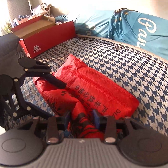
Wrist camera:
Operator: Can you tell how far pixel (36, 17) is from the camera? Use a full sentence.
Robot: Pixel (36, 17) is at a depth of 63.1 centimeters.
Operator: What is the depth value of the red bag at (99, 88)? Use a full sentence.
Robot: The distance from the camera to the red bag at (99, 88) is 17.5 centimeters.
Operator: Let me check the distance from pixel (17, 26) to the open red shoebox at (48, 38). Use a full sentence.
Robot: The straight-line distance between pixel (17, 26) and the open red shoebox at (48, 38) is 45.0 centimeters.
Operator: If I'm looking through this camera, how far away is the open red shoebox at (48, 38)? Use a full sentence.
Robot: The open red shoebox at (48, 38) has a depth from the camera of 44.4 centimeters.
Operator: What's the depth of pixel (17, 26) in this frame? Use a full sentence.
Robot: Pixel (17, 26) is at a depth of 54.5 centimeters.
